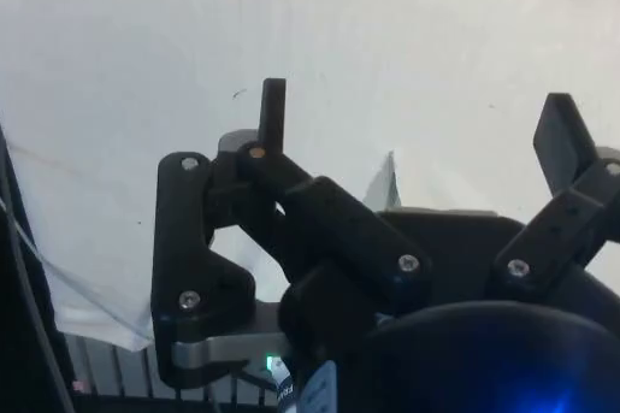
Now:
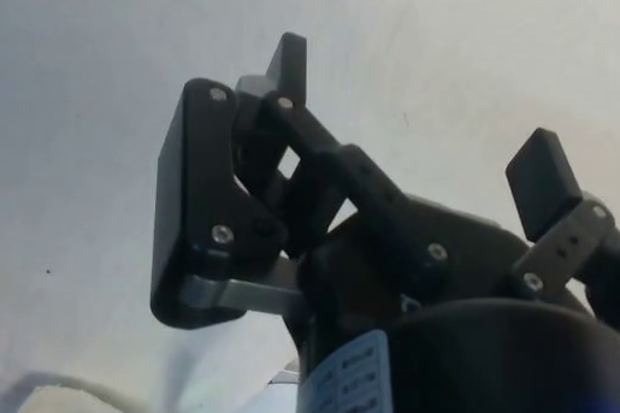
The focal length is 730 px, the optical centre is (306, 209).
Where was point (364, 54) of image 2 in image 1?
[275, 43]
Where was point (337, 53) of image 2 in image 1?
[258, 46]
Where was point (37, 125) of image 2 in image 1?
[98, 131]
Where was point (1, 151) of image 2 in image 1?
[83, 151]
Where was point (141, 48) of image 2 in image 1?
[139, 71]
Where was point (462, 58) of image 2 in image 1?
[342, 30]
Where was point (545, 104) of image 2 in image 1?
[415, 46]
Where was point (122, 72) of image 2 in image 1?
[133, 88]
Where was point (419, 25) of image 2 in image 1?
[303, 17]
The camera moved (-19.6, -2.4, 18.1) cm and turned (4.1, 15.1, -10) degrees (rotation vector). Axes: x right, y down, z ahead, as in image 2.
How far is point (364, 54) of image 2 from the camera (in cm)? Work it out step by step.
In image 1: (275, 43)
Lens distortion: small
With the camera's turn undone = (275, 43) rotated by (-4.1, -15.1, 10) degrees = (105, 71)
Shift in x = 105 - 364 = -259 px
Pixels from centre = 105 - 306 = -201 px
Depth = (focal length × move right - pixels from centre × move ahead) / shift = (730 × (-19.6) - (-201) × 18.1) / (-259) = (-14308 - (-3638.1)) / (-259) = -10669.9 / (-259) = 41.2 cm
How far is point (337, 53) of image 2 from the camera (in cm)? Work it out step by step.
In image 1: (258, 46)
Lens distortion: small
With the camera's turn undone = (258, 46) rotated by (-4.1, -15.1, 10) degrees = (86, 70)
Shift in x = 86 - 337 = -251 px
Pixels from centre = 86 - 306 = -220 px
Depth = (focal length × move right - pixels from centre × move ahead) / shift = (730 × (-19.6) - (-220) × 18.1) / (-251) = (-14308 - (-3982)) / (-251) = -10326 / (-251) = 41.1 cm
